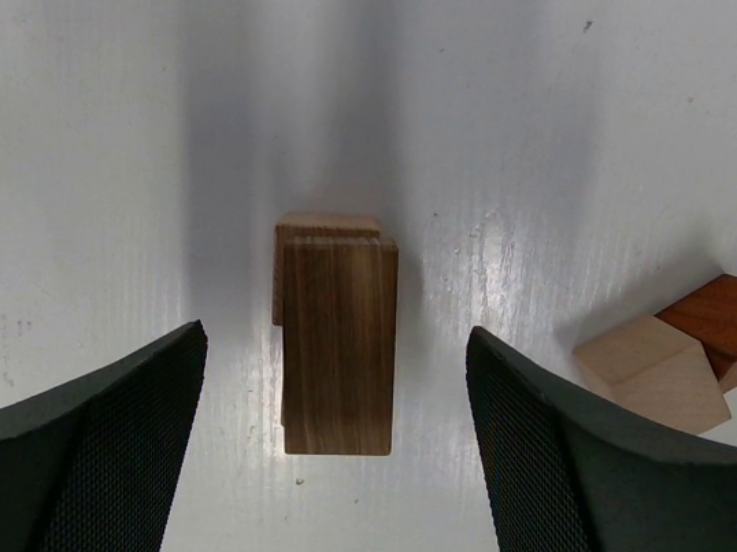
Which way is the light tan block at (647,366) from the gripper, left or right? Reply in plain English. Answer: To line up with the light tan block at (647,366), the gripper must shift right.
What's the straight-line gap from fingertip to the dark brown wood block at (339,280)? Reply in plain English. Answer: The distance from the fingertips to the dark brown wood block at (339,280) is 2.0 cm.
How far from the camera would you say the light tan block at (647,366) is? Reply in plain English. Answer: The depth of the light tan block at (647,366) is 16.1 cm.
